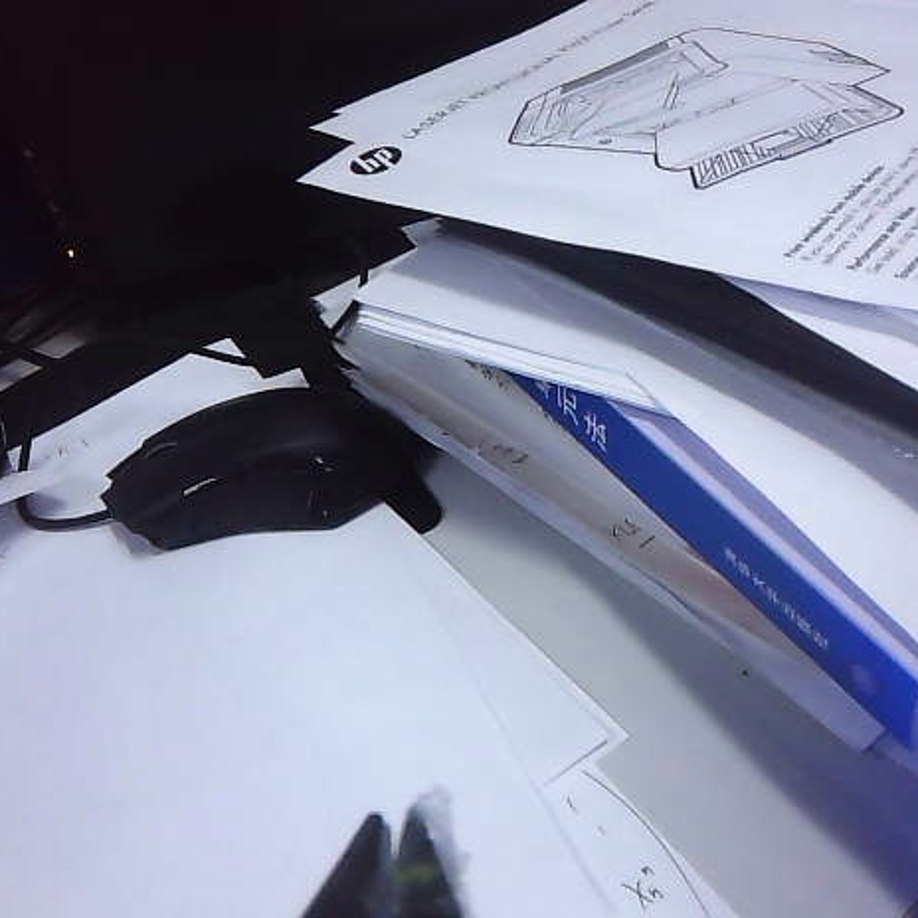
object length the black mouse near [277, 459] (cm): 11.4
